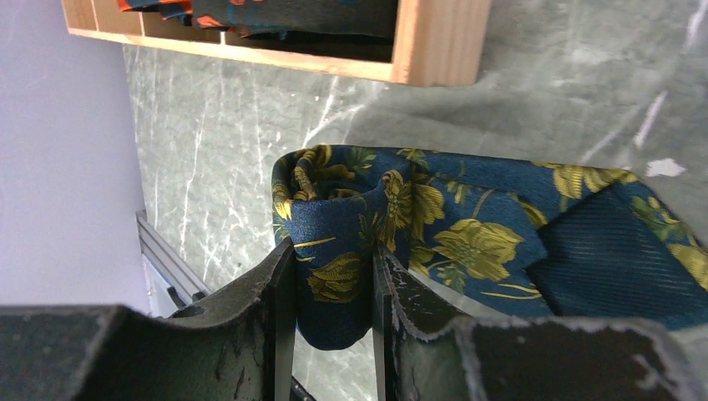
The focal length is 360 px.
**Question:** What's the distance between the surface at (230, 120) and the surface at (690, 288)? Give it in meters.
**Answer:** About 0.285 m

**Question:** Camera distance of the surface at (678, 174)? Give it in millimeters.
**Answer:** About 110 mm

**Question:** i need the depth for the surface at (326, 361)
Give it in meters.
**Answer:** About 0.276 m

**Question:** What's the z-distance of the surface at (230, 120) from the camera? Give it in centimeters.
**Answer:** About 28.8 cm

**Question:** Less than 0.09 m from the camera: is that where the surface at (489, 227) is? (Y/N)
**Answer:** N

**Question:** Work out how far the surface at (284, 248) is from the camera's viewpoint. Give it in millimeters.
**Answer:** About 126 mm

